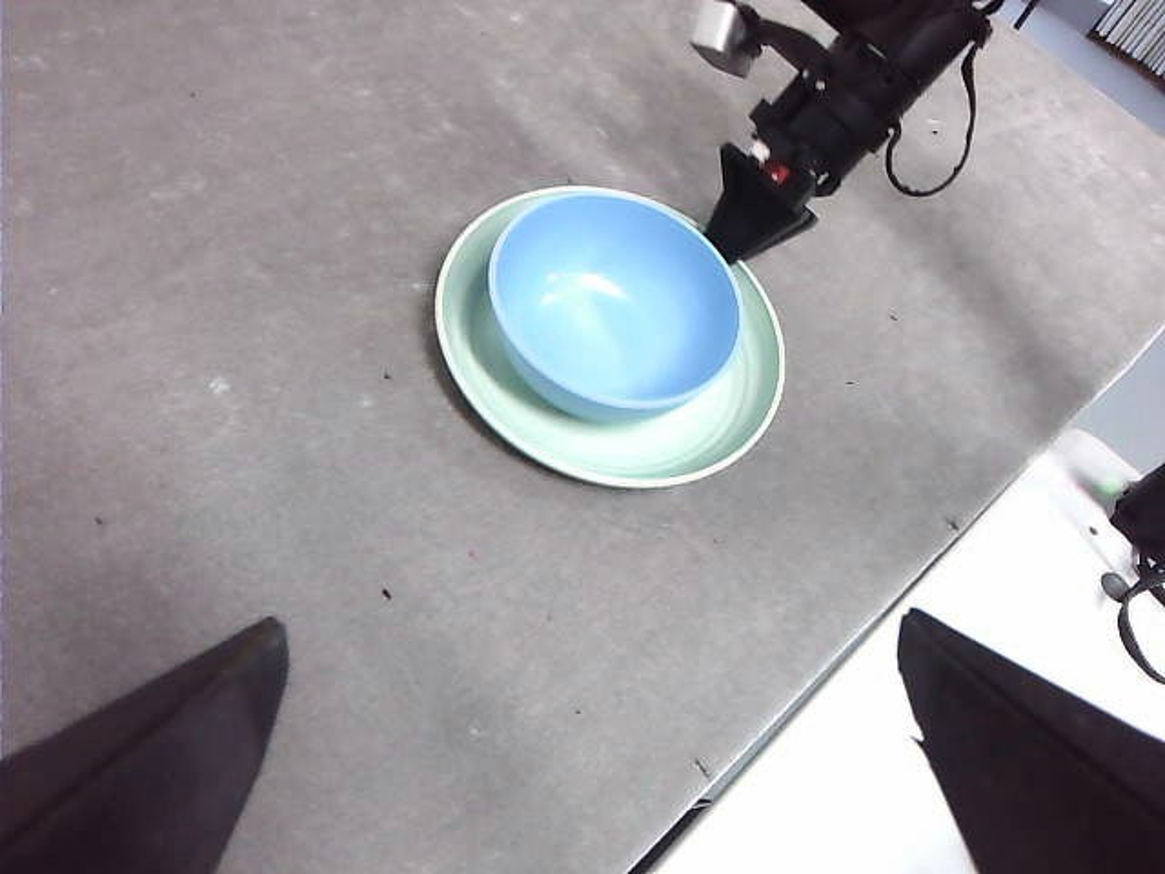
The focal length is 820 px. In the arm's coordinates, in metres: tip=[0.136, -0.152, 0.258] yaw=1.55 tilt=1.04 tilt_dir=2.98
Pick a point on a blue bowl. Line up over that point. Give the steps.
Blue bowl: at (612, 303)
Where the gripper would land: below the picture
Error right in the picture ≈ 0.061 m
Error up in the picture ≈ 0.319 m
Picture right, in the arm's axes = (cos(yaw), sin(yaw)) = (cos(1.55), sin(1.55)) = (0.021, 1.000)
Picture up, in the arm's axes = (-sin(yaw), cos(yaw)) = (-1.000, 0.021)
Move = error right · picture right + error up · picture up = 0.061 · (0.021, 1.000) + 0.319 · (-1.000, 0.021) = (-0.318, 0.068) m
Target = tip + move = (0.136, -0.152) + (-0.318, 0.068) = (-0.182, -0.084) m
Length of the move = √((-0.318)² + 0.068²) = 0.325 m
Already lined up (within 0.02 m)? 0.325 ≥ 0.02, so no
